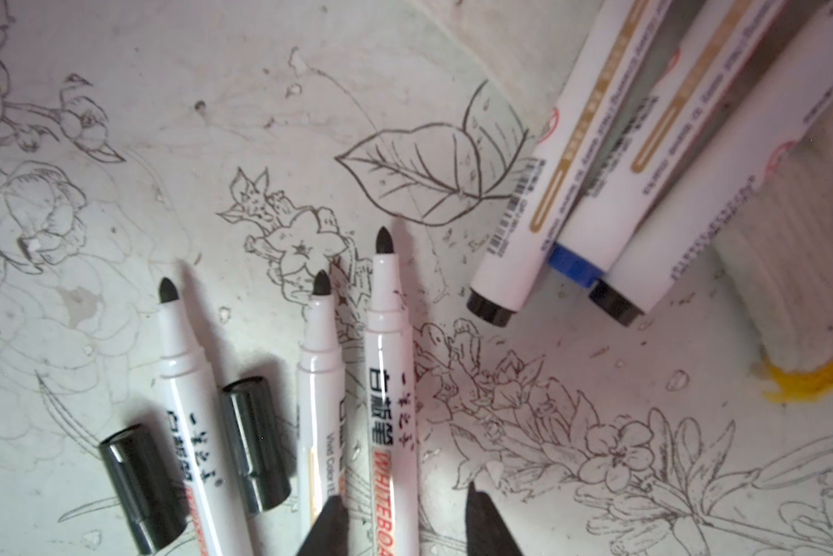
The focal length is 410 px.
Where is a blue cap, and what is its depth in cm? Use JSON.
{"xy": [567, 261], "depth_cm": 9.9}
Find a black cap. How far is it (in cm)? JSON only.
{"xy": [135, 466], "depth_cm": 12.0}
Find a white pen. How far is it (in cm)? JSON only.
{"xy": [187, 377], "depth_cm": 11.5}
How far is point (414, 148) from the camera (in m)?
0.112
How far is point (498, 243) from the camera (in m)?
0.102
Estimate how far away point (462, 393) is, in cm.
12.2
